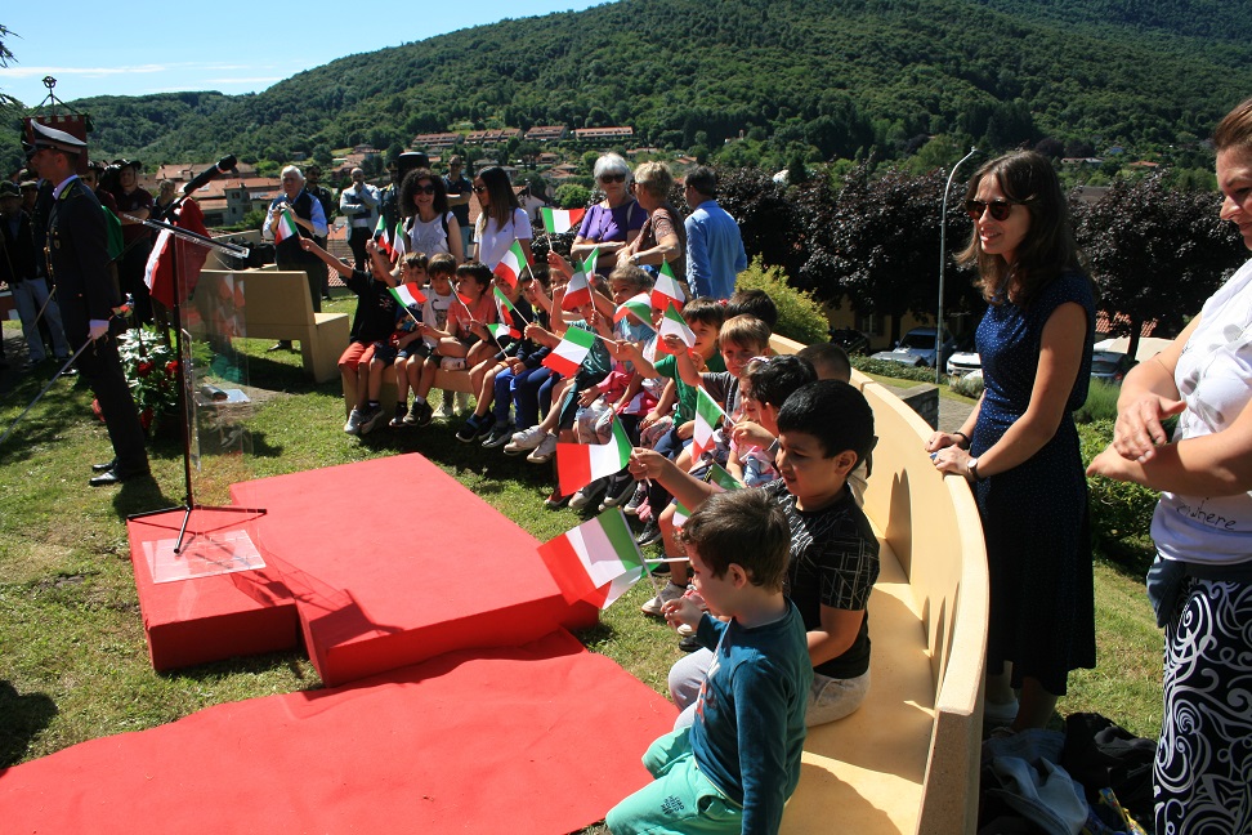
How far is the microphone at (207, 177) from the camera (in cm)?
489.1
